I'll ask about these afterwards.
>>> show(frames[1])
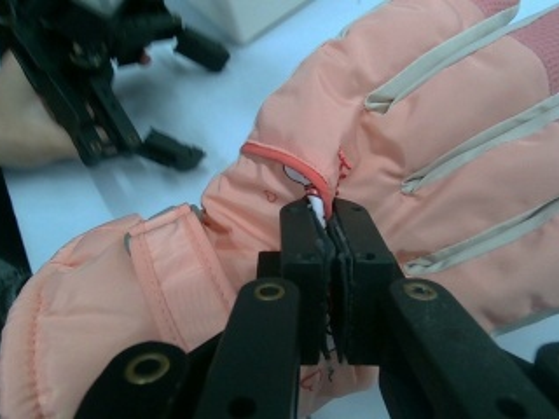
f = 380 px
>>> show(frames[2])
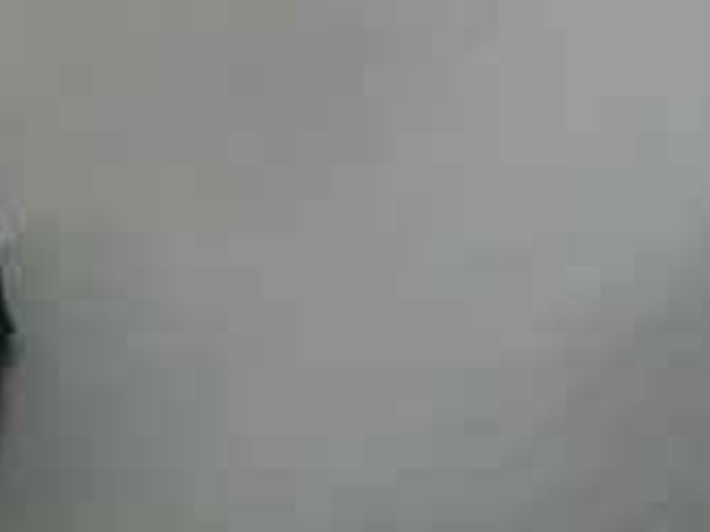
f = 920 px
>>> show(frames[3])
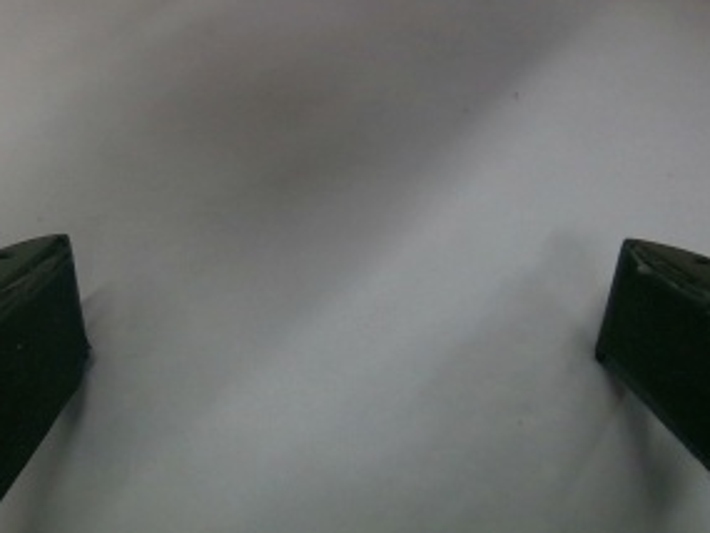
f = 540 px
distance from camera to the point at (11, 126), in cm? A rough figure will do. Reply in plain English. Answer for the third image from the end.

It's roughly 25 centimeters from the lens.

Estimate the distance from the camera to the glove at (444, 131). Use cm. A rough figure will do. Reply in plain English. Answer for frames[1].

Close to 12 centimeters.

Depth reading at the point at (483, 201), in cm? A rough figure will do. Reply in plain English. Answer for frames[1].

It's roughly 11 centimeters from the lens.

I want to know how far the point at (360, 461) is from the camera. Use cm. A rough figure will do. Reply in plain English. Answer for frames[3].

Roughly 9 centimeters from the viewpoint.

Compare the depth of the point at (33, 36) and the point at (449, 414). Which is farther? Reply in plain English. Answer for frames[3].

The more distant is the point at (33, 36).

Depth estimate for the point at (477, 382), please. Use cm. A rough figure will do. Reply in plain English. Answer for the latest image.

It's 10 centimeters away.

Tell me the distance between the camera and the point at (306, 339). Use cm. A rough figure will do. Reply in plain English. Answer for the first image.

That's 8 centimeters.

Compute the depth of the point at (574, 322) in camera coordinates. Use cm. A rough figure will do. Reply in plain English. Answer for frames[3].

Close to 11 centimeters.

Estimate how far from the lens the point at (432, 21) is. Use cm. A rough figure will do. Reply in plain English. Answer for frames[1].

Maybe 13 centimeters.

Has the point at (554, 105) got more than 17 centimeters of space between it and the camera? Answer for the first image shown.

Nope

